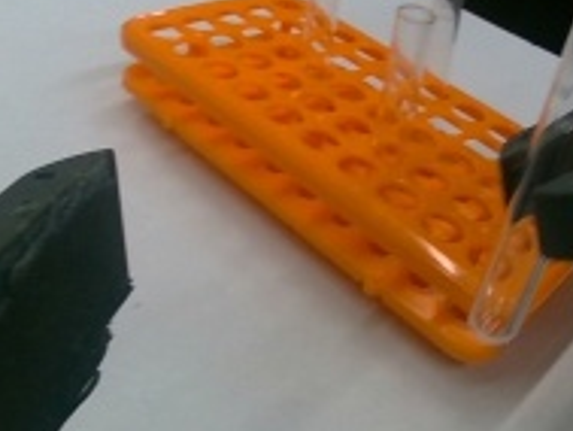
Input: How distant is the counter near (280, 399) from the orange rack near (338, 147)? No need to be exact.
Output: ~0.11 m
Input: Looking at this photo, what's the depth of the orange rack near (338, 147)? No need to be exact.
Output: Roughly 0.28 m.
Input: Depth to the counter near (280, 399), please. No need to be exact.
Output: The counter near (280, 399) sits about 0.24 m away.
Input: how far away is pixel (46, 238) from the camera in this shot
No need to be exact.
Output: Depth: 0.08 m.
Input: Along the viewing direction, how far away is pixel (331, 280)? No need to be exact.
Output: I'd say 0.29 m.
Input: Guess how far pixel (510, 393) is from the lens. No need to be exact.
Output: 0.26 m from the camera.
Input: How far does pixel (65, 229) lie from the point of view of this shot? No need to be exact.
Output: About 0.09 m.
